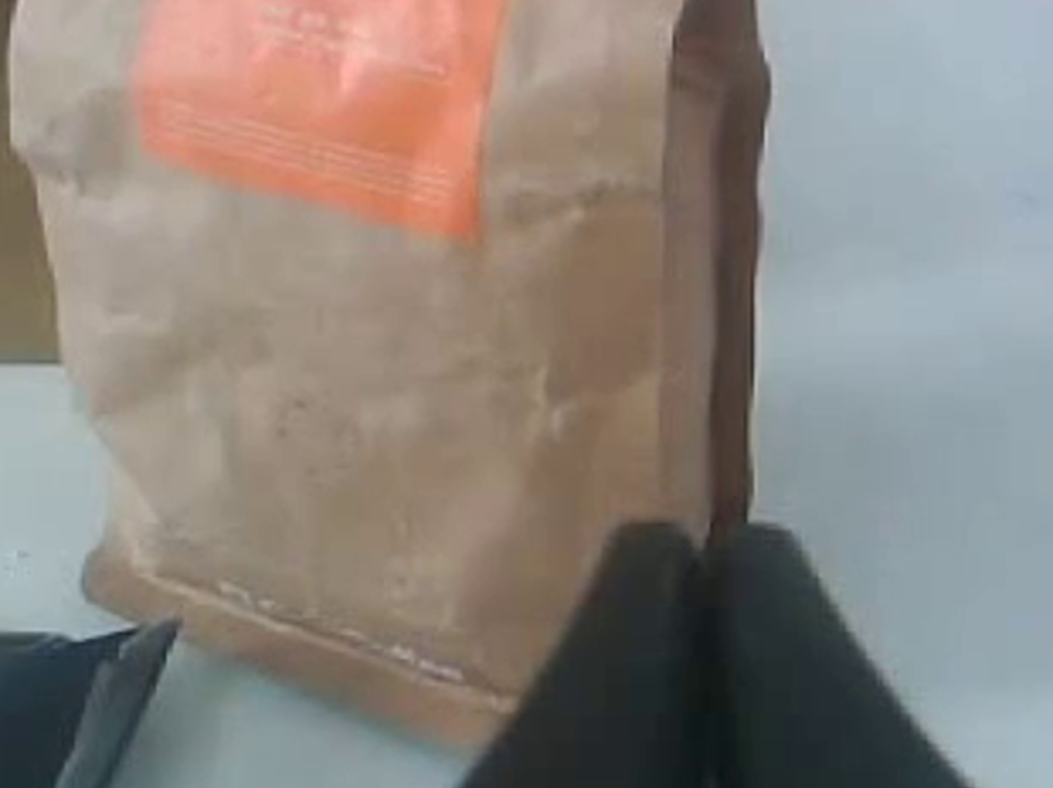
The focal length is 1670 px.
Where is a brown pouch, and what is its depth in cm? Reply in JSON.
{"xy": [392, 73], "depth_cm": 26.5}
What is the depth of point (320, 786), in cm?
32.5
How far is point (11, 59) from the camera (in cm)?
30.1
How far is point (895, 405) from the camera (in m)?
0.383
